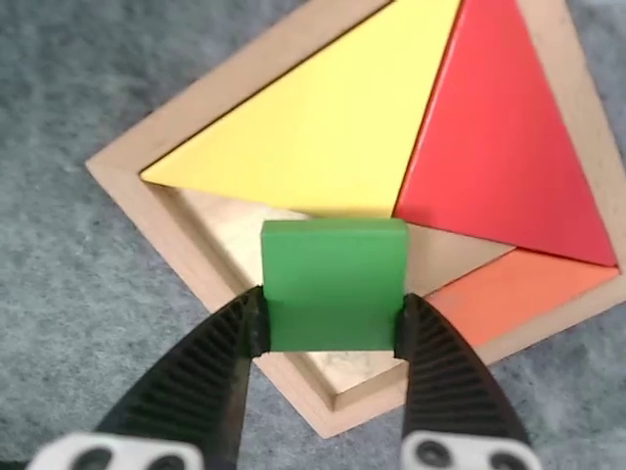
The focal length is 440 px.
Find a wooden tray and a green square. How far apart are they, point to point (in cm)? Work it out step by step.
Wooden tray: at (205, 234), depth ≈ 13.0 cm
Green square: at (334, 271), depth ≈ 11.2 cm
Gap across the image ≈ 3.9 cm
Depth gap = 13.0 − 11.2 = 1.8 cm
Straight-line distance = √(gap across the image² + depth gap²) = √(3.9² + 1.8²) = 4.3 cm
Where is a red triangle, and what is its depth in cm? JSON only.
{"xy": [494, 173], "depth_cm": 11.9}
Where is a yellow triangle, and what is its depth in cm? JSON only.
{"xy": [318, 146], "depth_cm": 11.4}
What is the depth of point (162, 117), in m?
0.111
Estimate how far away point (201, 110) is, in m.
0.110
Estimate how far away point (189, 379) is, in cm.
8.9
